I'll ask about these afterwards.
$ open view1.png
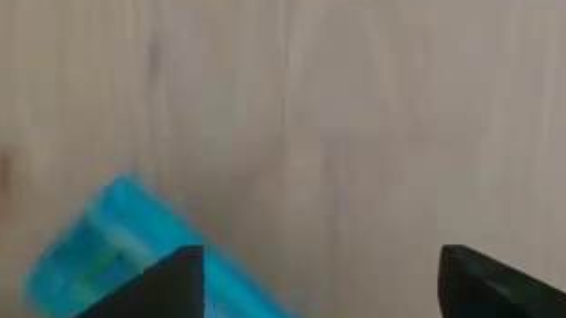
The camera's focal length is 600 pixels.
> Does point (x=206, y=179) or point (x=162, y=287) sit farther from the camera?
Point (x=206, y=179)
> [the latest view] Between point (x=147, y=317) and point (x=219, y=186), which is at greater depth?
Point (x=219, y=186)
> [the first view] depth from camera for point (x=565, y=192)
Around 15.8cm
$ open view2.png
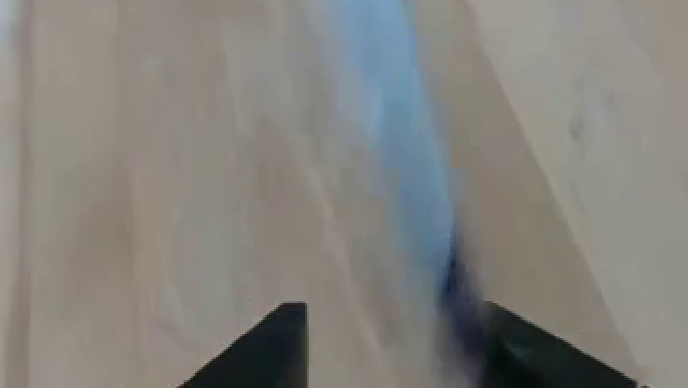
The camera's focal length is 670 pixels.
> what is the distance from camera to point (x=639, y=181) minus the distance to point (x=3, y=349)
Around -4.3cm
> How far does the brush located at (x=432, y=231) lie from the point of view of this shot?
Around 20.4cm
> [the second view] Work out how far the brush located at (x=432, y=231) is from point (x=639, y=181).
Around 6.0cm
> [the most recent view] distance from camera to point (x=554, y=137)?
Around 20.5cm
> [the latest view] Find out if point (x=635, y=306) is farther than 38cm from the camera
Nope
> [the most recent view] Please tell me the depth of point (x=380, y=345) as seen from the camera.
Around 19.2cm
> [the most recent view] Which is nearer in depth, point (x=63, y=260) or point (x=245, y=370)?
Point (x=245, y=370)
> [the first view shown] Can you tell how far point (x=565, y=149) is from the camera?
Around 15.9cm
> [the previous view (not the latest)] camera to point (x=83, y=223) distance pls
Around 13.4cm
